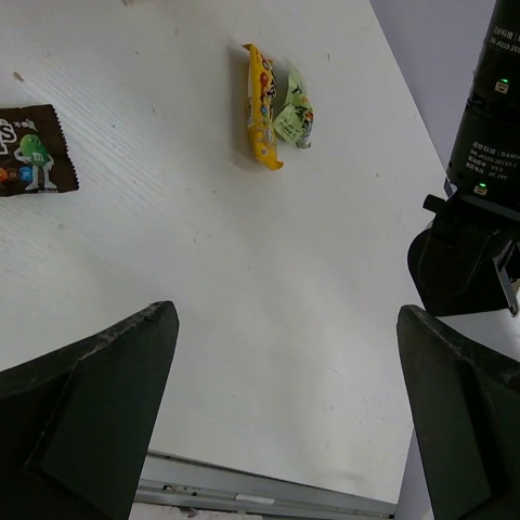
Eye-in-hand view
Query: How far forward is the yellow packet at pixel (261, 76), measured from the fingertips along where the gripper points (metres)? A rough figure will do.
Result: Around 0.34 metres
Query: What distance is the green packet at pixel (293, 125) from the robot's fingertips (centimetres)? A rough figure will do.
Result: Around 39 centimetres
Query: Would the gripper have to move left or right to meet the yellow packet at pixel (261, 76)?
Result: Left
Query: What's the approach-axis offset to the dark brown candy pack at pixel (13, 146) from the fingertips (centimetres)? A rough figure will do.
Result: Around 15 centimetres
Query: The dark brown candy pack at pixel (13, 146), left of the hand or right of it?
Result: Left
